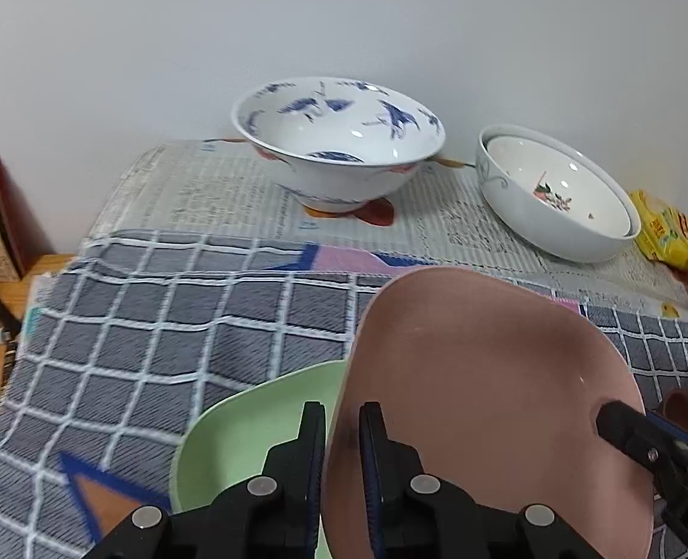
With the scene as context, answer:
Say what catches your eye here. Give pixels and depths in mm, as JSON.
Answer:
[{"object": "blue-patterned bowl", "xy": [337, 140], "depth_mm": 369}, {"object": "white wall", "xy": [347, 5], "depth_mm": 302}, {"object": "green plate", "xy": [249, 443], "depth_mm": 177}, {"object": "counter", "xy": [150, 334], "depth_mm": 217}, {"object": "pink plate", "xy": [484, 413], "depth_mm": 147}]

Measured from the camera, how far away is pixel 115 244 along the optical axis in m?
0.27

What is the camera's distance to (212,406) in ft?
0.55

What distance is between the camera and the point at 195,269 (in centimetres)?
26.0

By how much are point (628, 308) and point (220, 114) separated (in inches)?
18.80

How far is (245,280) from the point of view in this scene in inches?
9.82

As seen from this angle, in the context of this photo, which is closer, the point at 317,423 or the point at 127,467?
the point at 317,423

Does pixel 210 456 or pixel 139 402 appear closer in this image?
pixel 210 456

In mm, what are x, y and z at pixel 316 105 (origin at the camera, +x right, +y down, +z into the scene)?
(-28, -182, 359)

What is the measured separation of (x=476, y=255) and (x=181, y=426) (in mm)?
266

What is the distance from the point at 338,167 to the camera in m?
0.24

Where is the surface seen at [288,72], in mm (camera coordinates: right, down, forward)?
(-58, -223, 354)

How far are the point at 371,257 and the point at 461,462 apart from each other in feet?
0.58

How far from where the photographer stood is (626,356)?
0.26 metres

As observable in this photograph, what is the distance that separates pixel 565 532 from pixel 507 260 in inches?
11.55

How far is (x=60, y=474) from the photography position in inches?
5.31

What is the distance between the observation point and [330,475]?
10.7 centimetres
